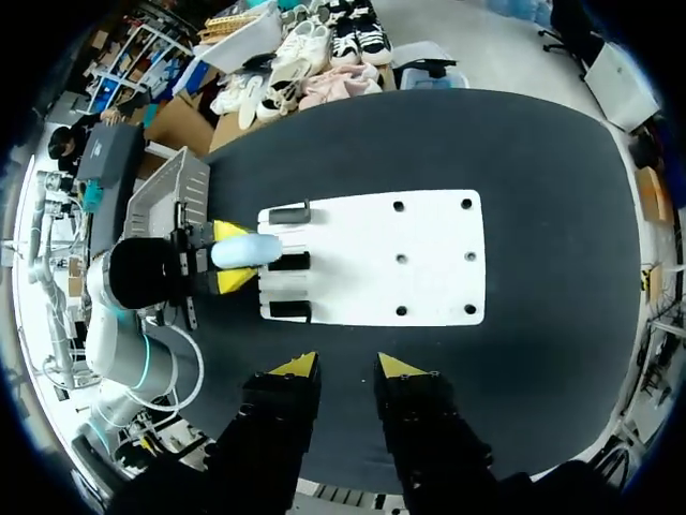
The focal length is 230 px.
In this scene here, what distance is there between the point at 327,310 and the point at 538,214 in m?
0.305

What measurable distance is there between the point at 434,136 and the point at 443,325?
24.0 cm

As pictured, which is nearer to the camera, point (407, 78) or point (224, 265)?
point (224, 265)

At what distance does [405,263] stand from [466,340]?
0.123 m

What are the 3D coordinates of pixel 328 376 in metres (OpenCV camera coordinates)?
(-0.027, 0.151, 0.293)

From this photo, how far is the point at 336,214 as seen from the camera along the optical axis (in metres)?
0.276

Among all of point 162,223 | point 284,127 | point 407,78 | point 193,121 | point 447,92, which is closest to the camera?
point 447,92

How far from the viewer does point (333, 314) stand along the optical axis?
0.279 metres

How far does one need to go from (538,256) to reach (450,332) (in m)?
0.151

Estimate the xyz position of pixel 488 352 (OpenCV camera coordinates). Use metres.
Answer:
(0.176, 0.104, 0.230)

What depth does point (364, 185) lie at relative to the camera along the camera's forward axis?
274 mm

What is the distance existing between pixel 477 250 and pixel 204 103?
181.7 cm

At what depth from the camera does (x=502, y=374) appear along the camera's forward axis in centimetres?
22.3

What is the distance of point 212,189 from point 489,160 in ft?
1.519

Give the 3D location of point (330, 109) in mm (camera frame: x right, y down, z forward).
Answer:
(-27, -248, 289)

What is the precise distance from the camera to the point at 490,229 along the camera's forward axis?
229 millimetres

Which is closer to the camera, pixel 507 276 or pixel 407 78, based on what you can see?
pixel 507 276

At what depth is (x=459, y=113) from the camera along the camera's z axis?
0.763ft

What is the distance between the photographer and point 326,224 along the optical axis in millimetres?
280

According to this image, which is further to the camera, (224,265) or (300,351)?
(300,351)

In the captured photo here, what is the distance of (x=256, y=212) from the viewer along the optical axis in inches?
12.78

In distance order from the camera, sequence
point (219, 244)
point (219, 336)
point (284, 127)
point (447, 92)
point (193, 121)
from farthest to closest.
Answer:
point (193, 121) → point (219, 336) → point (284, 127) → point (447, 92) → point (219, 244)

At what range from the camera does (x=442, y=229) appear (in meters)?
0.238
